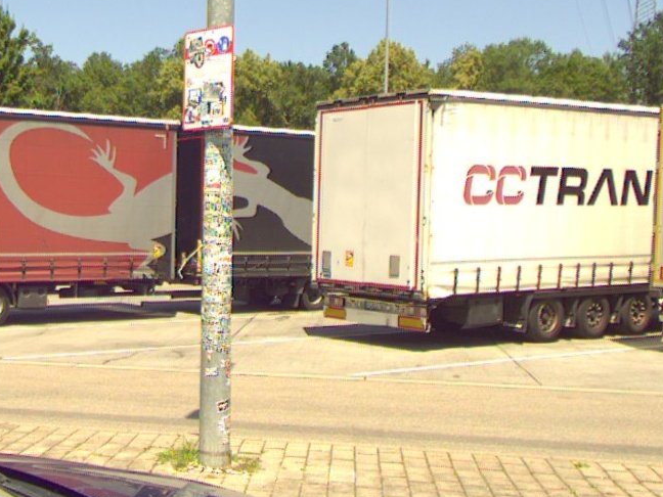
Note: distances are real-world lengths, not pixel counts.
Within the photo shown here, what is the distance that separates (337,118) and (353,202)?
1451 mm

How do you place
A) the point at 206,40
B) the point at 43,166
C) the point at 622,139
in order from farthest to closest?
the point at 622,139, the point at 43,166, the point at 206,40

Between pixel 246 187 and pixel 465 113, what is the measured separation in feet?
21.3

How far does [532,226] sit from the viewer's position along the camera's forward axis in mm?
18532

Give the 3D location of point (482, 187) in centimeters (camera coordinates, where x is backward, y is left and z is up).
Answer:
(-1763, -234, 95)

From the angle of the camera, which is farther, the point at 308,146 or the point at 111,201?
the point at 111,201

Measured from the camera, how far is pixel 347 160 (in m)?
17.7

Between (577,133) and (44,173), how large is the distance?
9638 millimetres

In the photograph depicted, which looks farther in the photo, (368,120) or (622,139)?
(622,139)

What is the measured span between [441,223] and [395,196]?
2.77 ft

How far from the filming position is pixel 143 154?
20.5 meters

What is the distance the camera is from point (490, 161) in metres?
17.7

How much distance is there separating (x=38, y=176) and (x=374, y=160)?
639 cm

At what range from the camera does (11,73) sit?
42.3m

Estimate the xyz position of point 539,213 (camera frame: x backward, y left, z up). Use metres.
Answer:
(-18.62, -3.39, 0.57)

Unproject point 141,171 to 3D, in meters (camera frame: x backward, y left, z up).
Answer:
(-20.44, 3.88, 1.54)

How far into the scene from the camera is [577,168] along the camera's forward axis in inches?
761

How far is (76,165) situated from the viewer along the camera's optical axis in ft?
63.4

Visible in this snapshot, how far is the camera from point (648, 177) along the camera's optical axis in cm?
1771

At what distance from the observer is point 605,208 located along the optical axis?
20.0 m

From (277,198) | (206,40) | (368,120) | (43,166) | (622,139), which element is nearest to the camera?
(206,40)

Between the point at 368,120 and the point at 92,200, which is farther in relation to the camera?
the point at 92,200

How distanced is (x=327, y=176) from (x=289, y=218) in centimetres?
538
